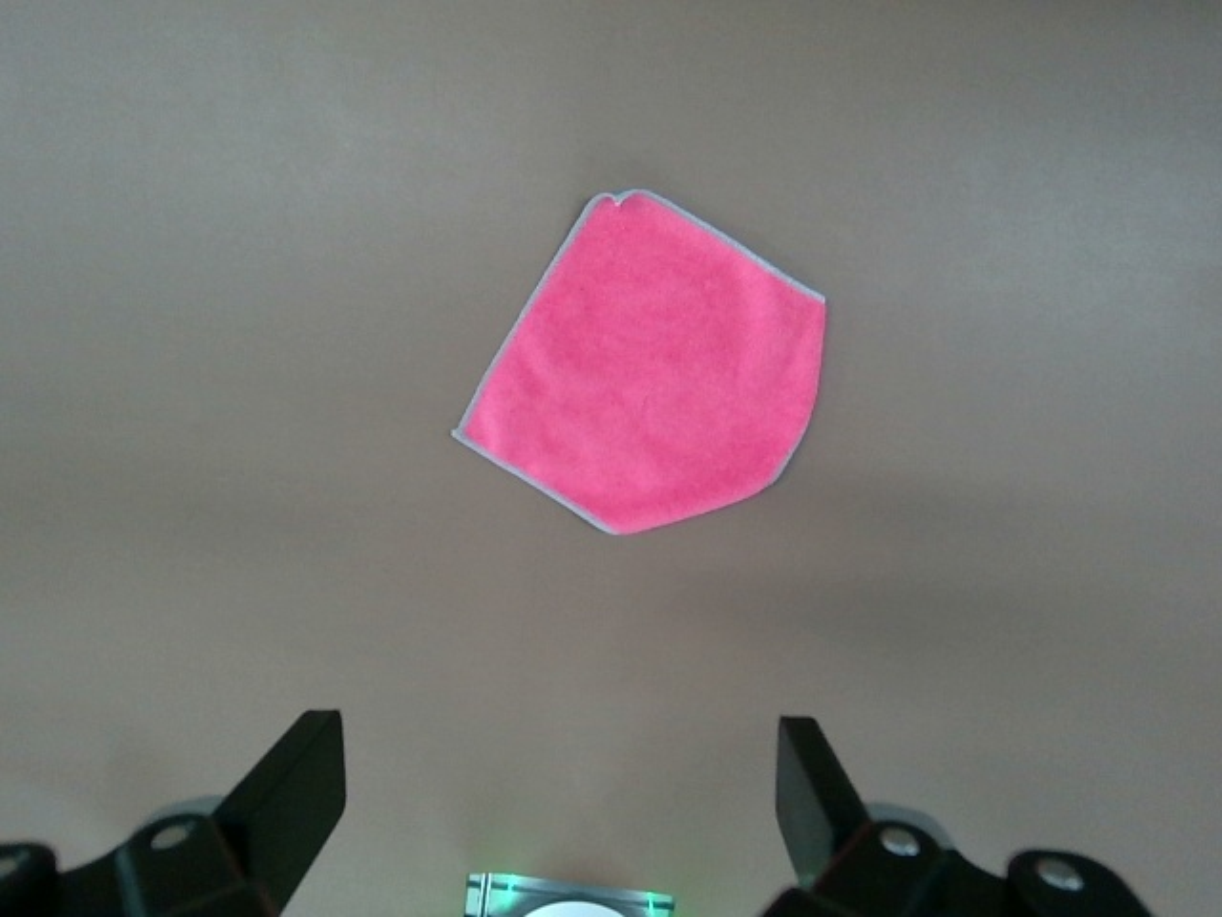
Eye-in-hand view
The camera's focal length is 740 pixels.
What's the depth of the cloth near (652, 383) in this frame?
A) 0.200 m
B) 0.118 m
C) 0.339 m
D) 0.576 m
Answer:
D) 0.576 m
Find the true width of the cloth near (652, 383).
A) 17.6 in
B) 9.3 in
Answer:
B) 9.3 in
